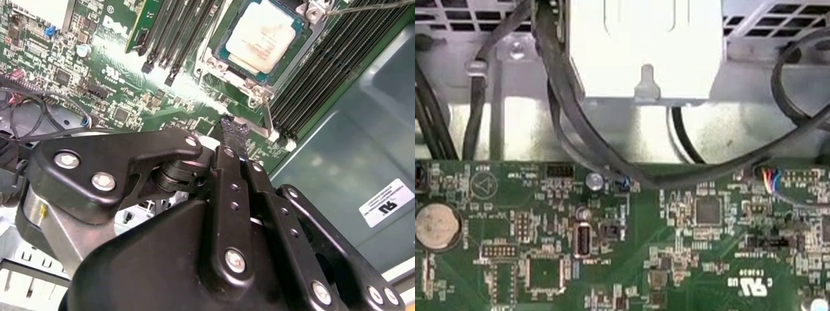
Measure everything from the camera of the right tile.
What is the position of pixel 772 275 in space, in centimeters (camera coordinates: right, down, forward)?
(6.7, 5.5, 25.6)

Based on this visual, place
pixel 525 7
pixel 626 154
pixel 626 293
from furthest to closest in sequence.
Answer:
pixel 626 154 > pixel 626 293 > pixel 525 7

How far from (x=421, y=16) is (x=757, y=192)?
17.1 centimetres

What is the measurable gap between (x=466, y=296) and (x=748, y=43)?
0.181 metres

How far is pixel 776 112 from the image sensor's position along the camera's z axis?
0.283 m

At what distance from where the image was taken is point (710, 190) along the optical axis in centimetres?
25.8

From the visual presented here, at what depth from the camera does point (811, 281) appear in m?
0.259

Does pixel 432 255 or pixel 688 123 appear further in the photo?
pixel 688 123

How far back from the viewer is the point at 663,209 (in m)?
0.253

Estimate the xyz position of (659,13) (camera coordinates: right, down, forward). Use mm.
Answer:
(11, -44, 179)

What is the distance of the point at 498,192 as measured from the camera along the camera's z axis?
0.797 feet

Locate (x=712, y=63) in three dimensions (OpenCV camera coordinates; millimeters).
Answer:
(27, -28, 180)

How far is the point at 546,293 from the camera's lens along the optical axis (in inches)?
9.42

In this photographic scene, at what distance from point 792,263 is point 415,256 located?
6.72 inches

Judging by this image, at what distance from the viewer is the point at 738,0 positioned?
0.237 m

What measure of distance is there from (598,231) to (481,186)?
5.7cm

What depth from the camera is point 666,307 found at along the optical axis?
0.247 metres

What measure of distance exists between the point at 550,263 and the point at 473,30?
4.52 inches

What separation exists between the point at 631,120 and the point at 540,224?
6.9 cm

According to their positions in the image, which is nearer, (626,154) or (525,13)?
(525,13)

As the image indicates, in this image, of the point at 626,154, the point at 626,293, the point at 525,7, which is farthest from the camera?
the point at 626,154

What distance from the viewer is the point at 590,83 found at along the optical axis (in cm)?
17.3

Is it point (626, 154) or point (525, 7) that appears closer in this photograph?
point (525, 7)
